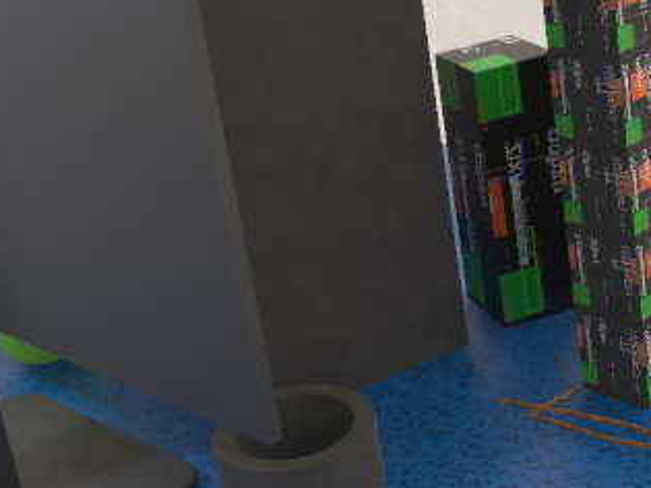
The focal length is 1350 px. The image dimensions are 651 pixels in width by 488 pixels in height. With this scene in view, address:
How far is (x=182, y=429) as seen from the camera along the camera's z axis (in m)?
0.942

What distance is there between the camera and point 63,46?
634 millimetres

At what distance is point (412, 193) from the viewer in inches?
36.68

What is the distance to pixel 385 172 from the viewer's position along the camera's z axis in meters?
0.916

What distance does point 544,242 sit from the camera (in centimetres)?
99.0

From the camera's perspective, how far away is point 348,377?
0.946 meters

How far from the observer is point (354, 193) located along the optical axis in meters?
0.908

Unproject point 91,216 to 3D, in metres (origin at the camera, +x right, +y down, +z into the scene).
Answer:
(-0.118, -0.014, 0.675)

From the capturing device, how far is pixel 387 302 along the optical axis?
946 millimetres

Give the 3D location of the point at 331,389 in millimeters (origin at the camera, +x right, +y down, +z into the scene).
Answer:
(4, 92, 861)

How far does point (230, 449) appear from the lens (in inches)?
31.97
